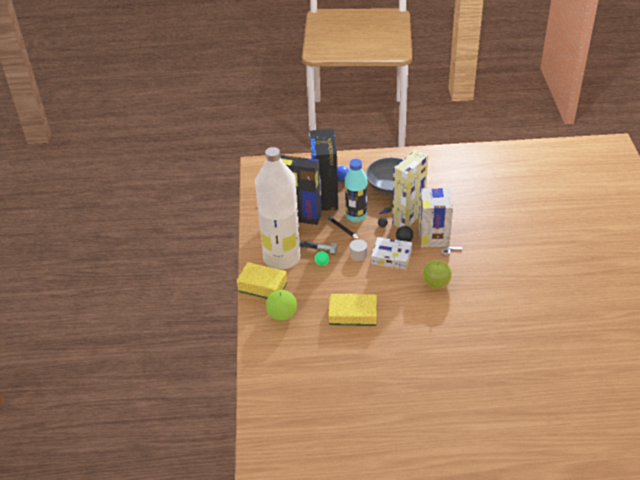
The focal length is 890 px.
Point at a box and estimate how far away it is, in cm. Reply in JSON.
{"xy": [435, 217], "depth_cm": 204.6}
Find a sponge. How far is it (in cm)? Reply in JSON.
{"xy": [353, 309], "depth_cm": 193.3}
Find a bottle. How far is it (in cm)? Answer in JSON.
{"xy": [277, 212], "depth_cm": 195.3}
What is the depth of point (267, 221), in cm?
197.8
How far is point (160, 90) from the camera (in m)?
4.248
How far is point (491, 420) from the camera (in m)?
1.749
